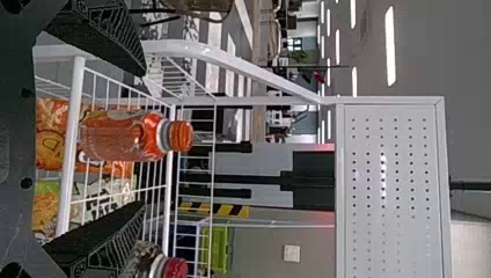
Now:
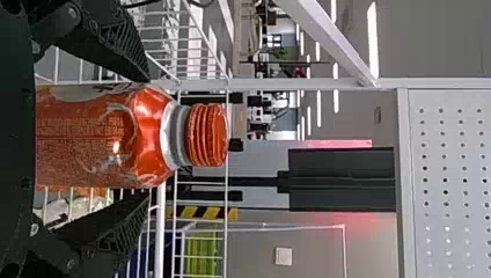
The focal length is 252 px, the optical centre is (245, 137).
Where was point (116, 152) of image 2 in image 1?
[136, 142]
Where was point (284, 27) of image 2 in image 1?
[304, 30]
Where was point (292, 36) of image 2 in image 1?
[313, 39]
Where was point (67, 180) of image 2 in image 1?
[114, 155]
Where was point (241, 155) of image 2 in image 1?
[252, 156]
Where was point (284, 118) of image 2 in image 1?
[304, 122]
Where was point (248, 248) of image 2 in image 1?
[258, 244]
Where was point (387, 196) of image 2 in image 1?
hidden
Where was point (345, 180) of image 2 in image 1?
hidden
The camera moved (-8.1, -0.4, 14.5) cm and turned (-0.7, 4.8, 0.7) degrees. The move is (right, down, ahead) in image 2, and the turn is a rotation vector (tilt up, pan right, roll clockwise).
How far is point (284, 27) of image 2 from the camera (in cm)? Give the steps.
Match in image 1: (304, 30)
Lens distortion: small
With the camera's turn undone = (304, 30) rotated by (0.7, -4.8, -0.7) degrees = (281, 27)
Disparity in x = 281 - 284 = -3 px, too small to triangulate
Depth ≈ 1062.6 cm
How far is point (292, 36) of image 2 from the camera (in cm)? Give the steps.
Match in image 1: (313, 39)
Lens distortion: small
With the camera's turn undone = (313, 39) rotated by (0.7, -4.8, -0.7) degrees = (290, 37)
Disparity in x = 290 - 292 = -2 px, too small to triangulate
Depth ≈ 1056.0 cm
